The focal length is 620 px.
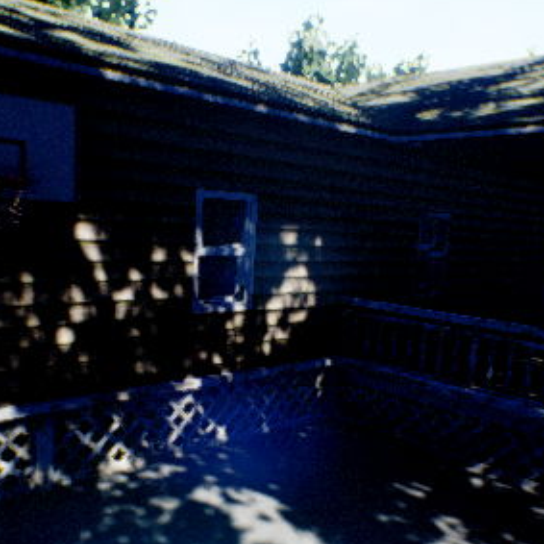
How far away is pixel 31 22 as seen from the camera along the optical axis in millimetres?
7212

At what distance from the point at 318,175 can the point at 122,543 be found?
5.88 meters

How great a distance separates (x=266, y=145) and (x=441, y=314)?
3.40m

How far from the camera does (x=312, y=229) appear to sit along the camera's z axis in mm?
9474

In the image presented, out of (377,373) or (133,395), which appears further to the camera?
(377,373)

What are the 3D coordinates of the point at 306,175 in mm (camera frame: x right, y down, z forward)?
(502, -1376, 9277)

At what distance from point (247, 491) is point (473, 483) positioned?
3.01m

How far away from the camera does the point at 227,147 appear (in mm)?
8227

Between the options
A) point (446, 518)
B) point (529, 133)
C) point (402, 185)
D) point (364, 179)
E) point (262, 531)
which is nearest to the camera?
point (262, 531)

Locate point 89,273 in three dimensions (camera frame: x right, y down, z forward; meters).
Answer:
(-2.08, 0.04, 7.02)

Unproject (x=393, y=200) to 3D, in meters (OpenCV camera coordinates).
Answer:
(2.07, -1.18, 10.77)

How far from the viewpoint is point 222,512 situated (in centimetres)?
658

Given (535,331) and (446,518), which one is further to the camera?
(535,331)

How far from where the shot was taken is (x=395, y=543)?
612cm

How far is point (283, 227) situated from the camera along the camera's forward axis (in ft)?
29.7

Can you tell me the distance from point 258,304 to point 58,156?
3589 millimetres

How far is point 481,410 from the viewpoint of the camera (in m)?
8.29

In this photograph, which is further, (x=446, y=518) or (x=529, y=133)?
(x=529, y=133)

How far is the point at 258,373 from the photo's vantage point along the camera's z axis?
883cm

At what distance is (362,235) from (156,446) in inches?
187

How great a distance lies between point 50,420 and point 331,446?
406 centimetres

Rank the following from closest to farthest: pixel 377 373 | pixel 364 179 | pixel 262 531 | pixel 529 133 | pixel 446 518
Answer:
pixel 262 531 → pixel 446 518 → pixel 529 133 → pixel 377 373 → pixel 364 179

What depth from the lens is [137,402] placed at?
7.71m
